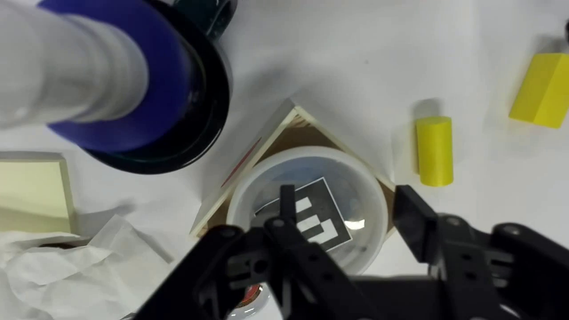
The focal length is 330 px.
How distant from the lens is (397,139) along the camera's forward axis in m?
0.314

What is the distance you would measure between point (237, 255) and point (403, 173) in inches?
10.00

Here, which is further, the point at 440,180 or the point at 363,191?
the point at 440,180

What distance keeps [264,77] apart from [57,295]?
27.6 cm

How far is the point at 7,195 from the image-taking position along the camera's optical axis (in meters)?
0.286

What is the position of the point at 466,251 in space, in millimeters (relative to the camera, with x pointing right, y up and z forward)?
(54, -27, 98)

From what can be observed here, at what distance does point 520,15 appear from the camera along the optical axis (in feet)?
0.932

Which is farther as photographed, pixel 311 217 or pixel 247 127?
pixel 247 127

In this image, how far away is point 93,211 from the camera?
12.22 inches

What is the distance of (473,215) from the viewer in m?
0.348

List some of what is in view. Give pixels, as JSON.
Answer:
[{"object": "round clear tub", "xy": [366, 191]}]

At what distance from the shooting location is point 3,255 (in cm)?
29.2

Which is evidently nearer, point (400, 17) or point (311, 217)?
point (311, 217)

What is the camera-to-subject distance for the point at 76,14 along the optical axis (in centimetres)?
9.9

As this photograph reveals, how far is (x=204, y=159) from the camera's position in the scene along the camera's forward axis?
306 millimetres

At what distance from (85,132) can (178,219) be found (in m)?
0.229

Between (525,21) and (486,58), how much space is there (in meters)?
0.042

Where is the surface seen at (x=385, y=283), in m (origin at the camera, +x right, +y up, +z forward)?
(0.028, -0.035, 0.094)
